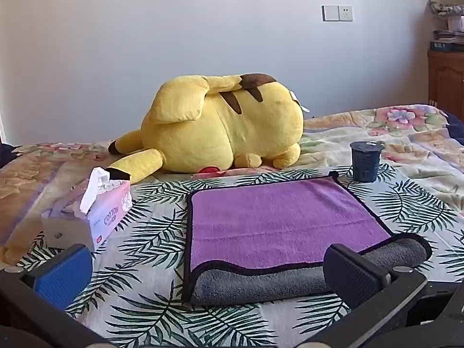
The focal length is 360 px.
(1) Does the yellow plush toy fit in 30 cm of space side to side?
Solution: yep
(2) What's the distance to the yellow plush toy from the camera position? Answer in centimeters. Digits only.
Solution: 79
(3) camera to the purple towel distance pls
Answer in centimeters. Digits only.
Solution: 50
